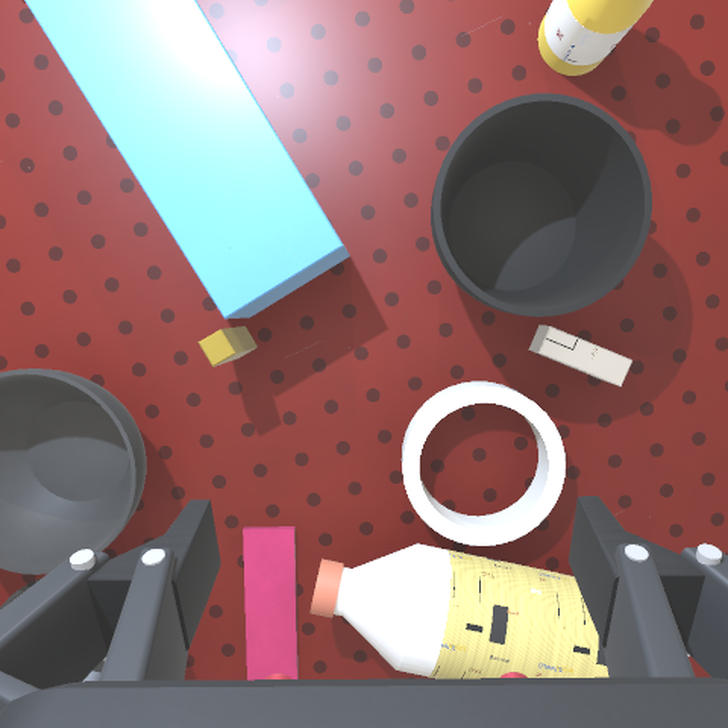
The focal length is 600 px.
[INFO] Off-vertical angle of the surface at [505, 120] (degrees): 3
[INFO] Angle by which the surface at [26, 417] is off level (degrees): 46
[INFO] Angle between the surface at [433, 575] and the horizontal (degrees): 57
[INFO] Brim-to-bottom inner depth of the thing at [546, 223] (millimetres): 69
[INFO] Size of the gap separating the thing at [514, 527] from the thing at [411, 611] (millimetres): 6
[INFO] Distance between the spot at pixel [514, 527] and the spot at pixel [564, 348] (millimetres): 109
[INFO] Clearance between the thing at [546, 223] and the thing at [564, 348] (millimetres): 14
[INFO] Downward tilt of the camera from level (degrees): 84
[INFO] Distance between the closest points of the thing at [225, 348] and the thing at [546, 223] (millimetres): 117
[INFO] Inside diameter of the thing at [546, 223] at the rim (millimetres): 97
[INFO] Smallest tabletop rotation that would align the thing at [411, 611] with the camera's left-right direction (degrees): 12
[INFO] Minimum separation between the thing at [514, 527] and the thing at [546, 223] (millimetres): 46
